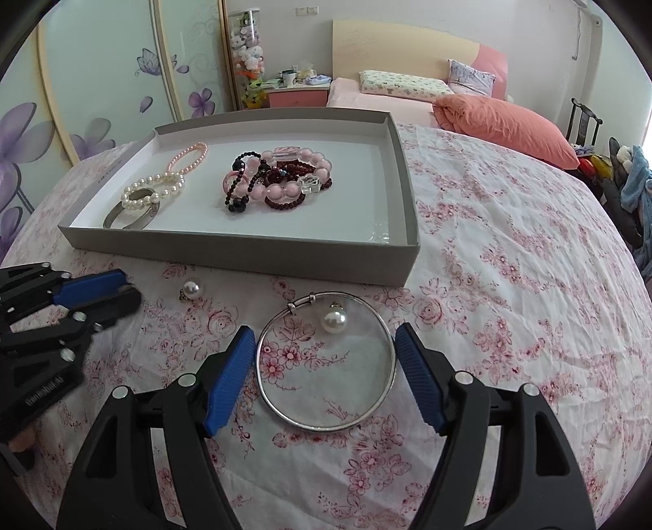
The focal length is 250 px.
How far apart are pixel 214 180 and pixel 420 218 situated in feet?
0.604

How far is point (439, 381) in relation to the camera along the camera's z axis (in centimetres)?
7.1

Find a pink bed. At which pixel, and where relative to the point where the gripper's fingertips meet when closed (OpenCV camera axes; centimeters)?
(384, 103), offset (33.4, -95.9, 107.3)

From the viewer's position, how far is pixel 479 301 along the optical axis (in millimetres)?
132

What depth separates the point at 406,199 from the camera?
0.480 ft

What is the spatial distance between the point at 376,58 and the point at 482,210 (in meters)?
1.979

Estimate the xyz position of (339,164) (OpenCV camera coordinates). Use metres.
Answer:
(0.013, -0.092, 0.218)

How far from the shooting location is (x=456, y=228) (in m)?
0.169

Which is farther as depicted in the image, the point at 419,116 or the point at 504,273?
the point at 419,116

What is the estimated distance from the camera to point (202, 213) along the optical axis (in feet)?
0.598

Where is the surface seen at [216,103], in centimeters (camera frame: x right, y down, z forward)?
(-86.0, -126.9, 154.3)

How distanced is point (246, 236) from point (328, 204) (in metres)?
0.083

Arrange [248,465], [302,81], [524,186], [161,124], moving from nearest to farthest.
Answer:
[248,465]
[524,186]
[161,124]
[302,81]

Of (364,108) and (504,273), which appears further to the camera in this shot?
(364,108)

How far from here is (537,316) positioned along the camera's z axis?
4.75 inches

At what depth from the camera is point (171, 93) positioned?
3.387 feet

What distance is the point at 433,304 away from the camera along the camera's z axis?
0.433ft

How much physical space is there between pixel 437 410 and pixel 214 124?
0.350 m
